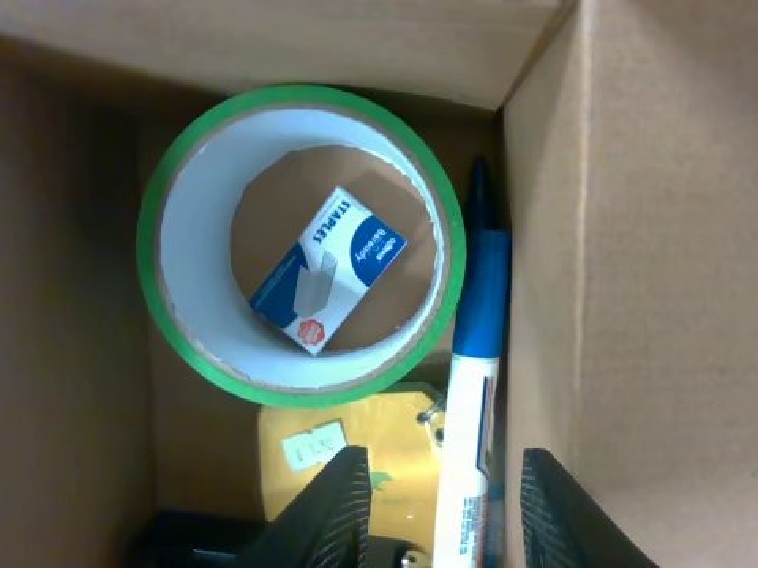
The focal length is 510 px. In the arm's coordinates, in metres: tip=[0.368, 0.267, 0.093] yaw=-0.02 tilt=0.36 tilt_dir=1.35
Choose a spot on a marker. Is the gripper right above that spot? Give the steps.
Marker: at (477, 341)
Spot straight below the gripper: (428, 354)
Offset right in the picture ≈ 0.014 m
Offset up in the picture ≈ 0.012 m
Picture right, in the arm's axes = (cos(yaw), sin(yaw)) = (cos(-0.02), sin(-0.02)) = (1.000, -0.020)
Picture up, in the arm's axes = (-sin(yaw), cos(yaw)) = (0.020, 1.000)
Move = offset right × picture right + offset up × picture up = 0.014 × (1.000, -0.020) + 0.012 × (0.020, 1.000) = (0.014, 0.012) m
Goal = tip + move = (0.368, 0.267) + (0.014, 0.012) = (0.382, 0.279) m
Length of the move = √(0.014² + 0.012²) = 0.018 m
Lined up (within 0.02 m)? 0.018 < 0.02, so yes
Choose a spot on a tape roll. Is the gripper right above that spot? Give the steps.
Tape roll: at (278, 120)
Spot straight below the gripper: (428, 354)
Offset right in the picture ≈ -0.044 m
Offset up in the picture ≈ 0.076 m
Picture right, in the arm's axes = (cos(yaw), sin(yaw)) = (cos(-0.02), sin(-0.02)) = (1.000, -0.020)
Picture up, in the arm's axes = (-sin(yaw), cos(yaw)) = (0.020, 1.000)
Move = offset right × picture right + offset up × picture up = -0.044 × (1.000, -0.020) + 0.076 × (0.020, 1.000) = (-0.042, 0.077) m
Goal = tip + move = (0.368, 0.267) + (-0.042, 0.077) = (0.326, 0.344) m
Length of the move = √((-0.042)² + 0.077²) = 0.088 m
Lined up (within 0.02 m)? 0.088 ≥ 0.02, so no
